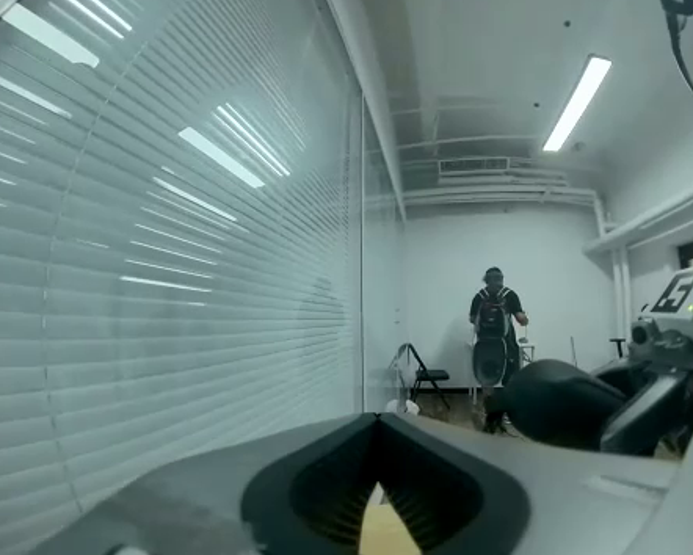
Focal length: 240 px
How far is the spot at 190,251 from where the picture was taken?
a) 0.18 m b) 0.11 m c) 0.30 m
-> c) 0.30 m
does the camera sit more than 0.2 m from the spot at 217,336
a) Yes b) No
-> a) Yes
Find the depth of the spot at 449,279.
a) 1.27 m b) 3.21 m c) 0.80 m d) 2.02 m
-> b) 3.21 m
The spot at 420,146 vs the spot at 203,171: how much deeper into the scene is the first?
a) 4.43 m b) 2.50 m
-> b) 2.50 m
distance from camera to the spot at 436,309?
a) 10.16 m b) 18.13 m c) 3.19 m d) 5.69 m
-> c) 3.19 m
Judge whether the spot at 563,166 lies more than 2 m away from the camera.
a) Yes b) No
-> a) Yes
I need the actual distance from the spot at 420,146 to the spot at 449,279, not the on-screen one.
a) 0.66 m b) 1.89 m c) 1.11 m
-> b) 1.89 m
